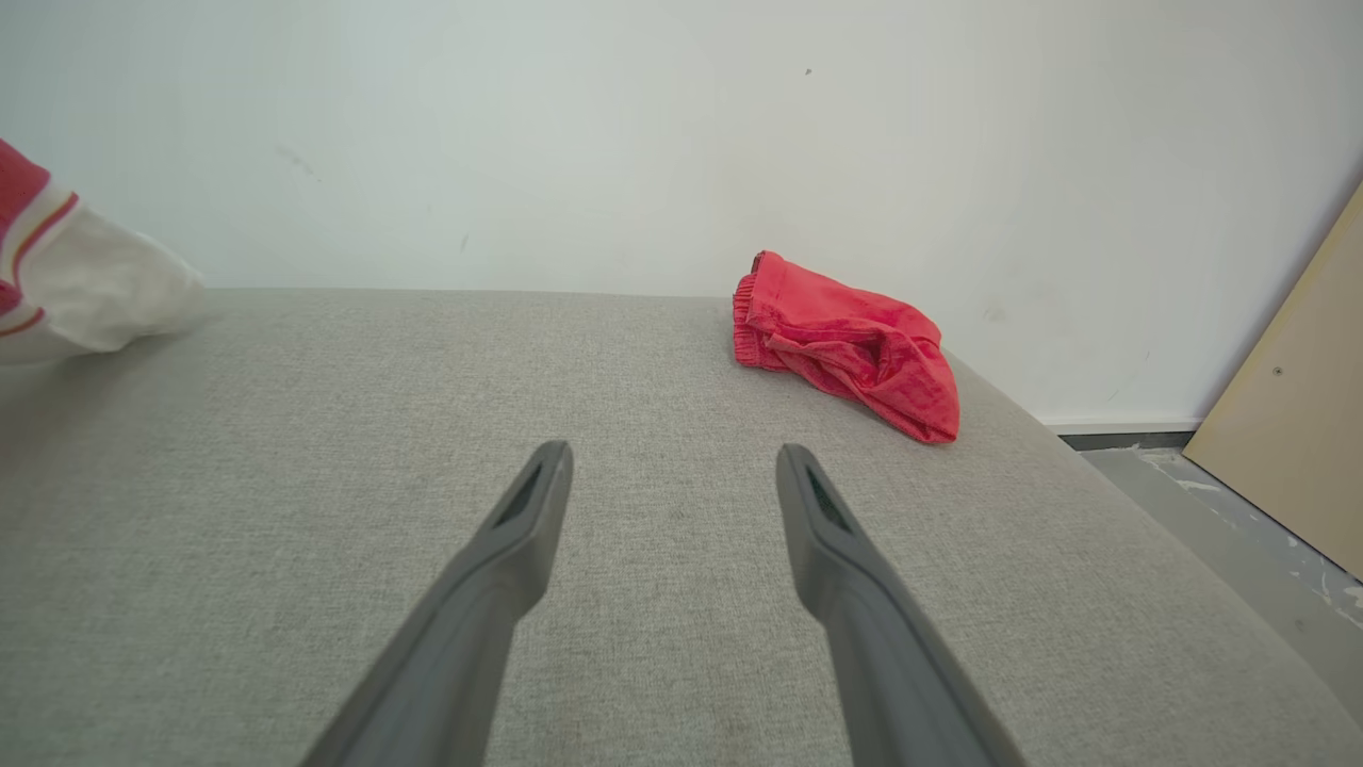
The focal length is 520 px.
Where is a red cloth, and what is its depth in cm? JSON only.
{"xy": [821, 328], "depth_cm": 31.5}
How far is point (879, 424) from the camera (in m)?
0.312
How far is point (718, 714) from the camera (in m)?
0.170
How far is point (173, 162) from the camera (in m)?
0.518
